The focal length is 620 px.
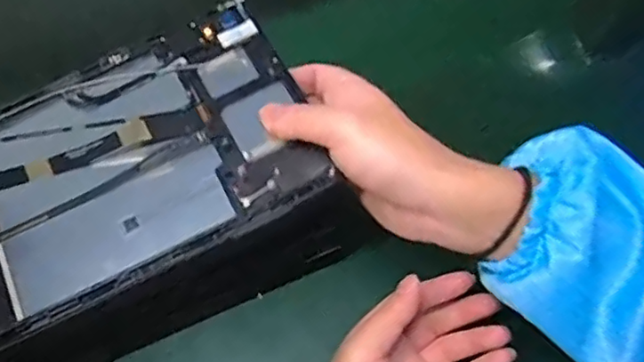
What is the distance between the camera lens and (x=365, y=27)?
27.82 inches

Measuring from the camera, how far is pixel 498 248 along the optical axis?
0.333 metres

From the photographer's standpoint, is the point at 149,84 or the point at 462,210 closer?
the point at 462,210

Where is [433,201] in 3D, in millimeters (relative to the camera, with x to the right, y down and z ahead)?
(55, 11, 316)

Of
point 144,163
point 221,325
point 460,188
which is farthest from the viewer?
point 221,325

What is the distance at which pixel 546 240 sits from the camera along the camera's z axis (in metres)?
0.315

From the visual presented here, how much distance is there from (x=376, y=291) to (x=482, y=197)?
0.415ft

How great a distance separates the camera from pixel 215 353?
38.9 centimetres

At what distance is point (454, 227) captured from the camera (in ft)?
1.059

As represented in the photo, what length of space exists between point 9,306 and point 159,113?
0.461 ft

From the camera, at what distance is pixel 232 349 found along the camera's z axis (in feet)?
1.288

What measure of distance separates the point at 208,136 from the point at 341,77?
0.082 metres

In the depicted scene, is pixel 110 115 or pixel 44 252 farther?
pixel 110 115

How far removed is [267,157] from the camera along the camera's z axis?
34.8 cm

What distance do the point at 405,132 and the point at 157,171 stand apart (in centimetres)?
14.0

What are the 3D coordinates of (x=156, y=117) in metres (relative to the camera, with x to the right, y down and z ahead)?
(-0.099, -0.037, 0.369)

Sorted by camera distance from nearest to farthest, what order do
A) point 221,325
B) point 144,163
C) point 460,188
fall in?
1. point 460,188
2. point 144,163
3. point 221,325

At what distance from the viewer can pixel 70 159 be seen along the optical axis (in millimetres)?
362

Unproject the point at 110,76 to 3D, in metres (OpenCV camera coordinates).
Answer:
(-0.134, -0.065, 0.392)

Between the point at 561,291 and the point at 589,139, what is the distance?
0.081 meters

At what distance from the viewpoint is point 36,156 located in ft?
1.204

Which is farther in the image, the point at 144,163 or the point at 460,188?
the point at 144,163

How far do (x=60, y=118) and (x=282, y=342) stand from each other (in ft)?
0.658
